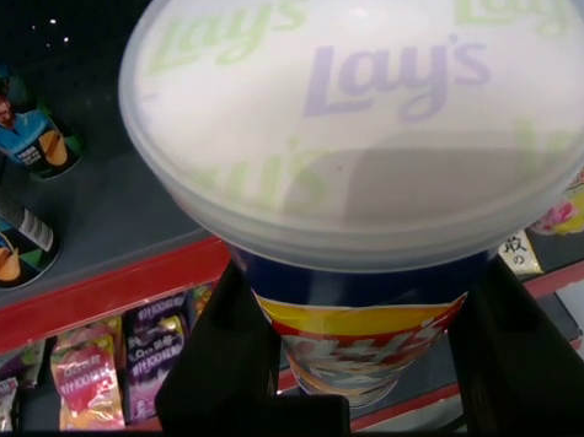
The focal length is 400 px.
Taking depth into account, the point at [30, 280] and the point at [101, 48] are 297 mm apart.
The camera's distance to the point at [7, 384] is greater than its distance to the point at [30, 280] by 390 mm.
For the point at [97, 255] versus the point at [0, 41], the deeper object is the point at [0, 41].
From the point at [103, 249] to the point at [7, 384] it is 585 mm.
